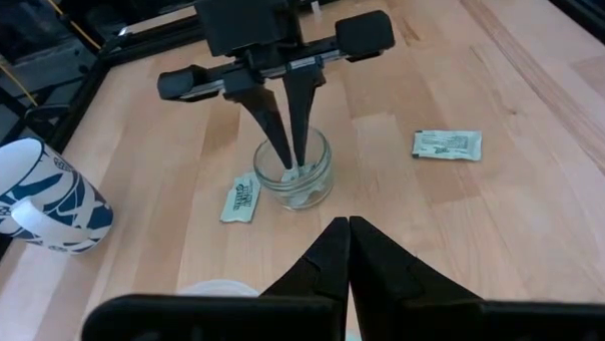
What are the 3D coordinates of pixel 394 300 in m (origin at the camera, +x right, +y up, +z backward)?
(0.017, -0.024, -0.060)

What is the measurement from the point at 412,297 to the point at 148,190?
38.9 cm

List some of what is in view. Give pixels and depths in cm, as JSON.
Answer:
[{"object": "blue-and-white mug", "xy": [36, 198], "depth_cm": 28.5}]

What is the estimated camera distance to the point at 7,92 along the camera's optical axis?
8.364 ft

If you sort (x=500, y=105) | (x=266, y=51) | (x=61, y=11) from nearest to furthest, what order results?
(x=266, y=51) < (x=500, y=105) < (x=61, y=11)

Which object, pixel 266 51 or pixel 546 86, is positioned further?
pixel 546 86

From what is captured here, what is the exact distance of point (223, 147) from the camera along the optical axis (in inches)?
15.82

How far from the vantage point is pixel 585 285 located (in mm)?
212

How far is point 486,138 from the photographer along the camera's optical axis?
30.8 cm

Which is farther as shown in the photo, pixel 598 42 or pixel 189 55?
pixel 189 55

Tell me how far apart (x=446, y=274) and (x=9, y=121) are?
353.3 centimetres

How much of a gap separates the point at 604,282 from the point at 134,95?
2.038 feet

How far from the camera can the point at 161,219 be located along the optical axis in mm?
354

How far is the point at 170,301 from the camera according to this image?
0.116 feet

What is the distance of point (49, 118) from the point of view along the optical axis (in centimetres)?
53.3

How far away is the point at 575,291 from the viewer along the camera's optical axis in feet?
0.695

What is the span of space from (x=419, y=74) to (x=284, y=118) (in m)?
0.172

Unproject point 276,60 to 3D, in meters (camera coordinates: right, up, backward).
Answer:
(-0.019, 0.084, -0.249)
